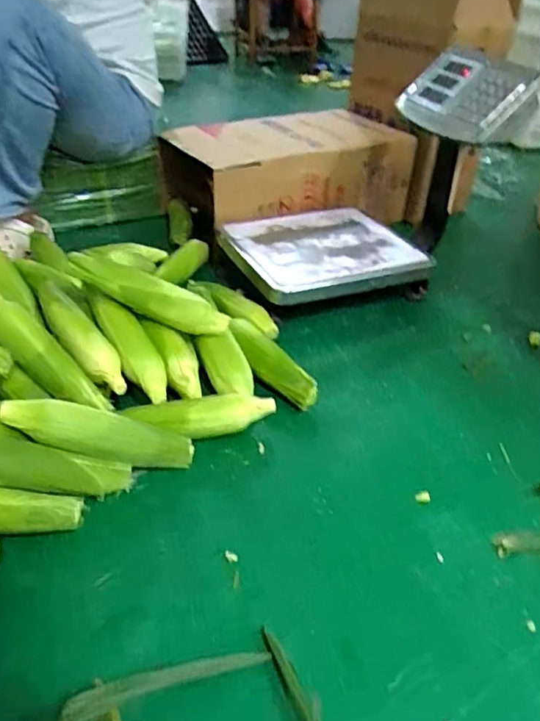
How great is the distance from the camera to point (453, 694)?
536 mm

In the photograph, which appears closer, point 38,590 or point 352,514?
point 38,590

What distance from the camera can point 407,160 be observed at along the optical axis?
1384 millimetres

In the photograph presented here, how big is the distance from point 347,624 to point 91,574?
10.81 inches

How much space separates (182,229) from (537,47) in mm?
1327

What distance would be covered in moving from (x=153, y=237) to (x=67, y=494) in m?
0.914

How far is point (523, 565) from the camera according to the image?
64.7cm

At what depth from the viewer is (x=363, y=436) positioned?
81.0 centimetres

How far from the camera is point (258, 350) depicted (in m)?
0.906

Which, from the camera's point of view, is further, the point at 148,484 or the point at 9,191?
the point at 9,191

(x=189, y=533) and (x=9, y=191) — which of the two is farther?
(x=9, y=191)

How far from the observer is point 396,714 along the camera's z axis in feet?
1.713

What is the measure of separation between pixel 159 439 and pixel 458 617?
39.7 cm

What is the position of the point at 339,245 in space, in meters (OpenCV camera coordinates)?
(0.131, -0.217, 1.089)

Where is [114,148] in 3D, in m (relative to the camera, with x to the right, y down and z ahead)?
(-0.323, -0.442, 1.196)

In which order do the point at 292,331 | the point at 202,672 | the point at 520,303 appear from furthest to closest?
1. the point at 520,303
2. the point at 292,331
3. the point at 202,672

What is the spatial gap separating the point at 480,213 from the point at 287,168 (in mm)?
812

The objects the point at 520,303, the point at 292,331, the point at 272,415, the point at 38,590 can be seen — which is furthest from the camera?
the point at 520,303

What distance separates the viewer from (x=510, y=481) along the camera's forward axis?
0.759m

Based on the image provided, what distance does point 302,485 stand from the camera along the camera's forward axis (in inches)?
28.86

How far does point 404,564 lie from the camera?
64.7 centimetres

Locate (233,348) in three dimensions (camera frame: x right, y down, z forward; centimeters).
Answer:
(-5.4, -1.8, 84.9)

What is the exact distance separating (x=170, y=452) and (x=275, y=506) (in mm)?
150
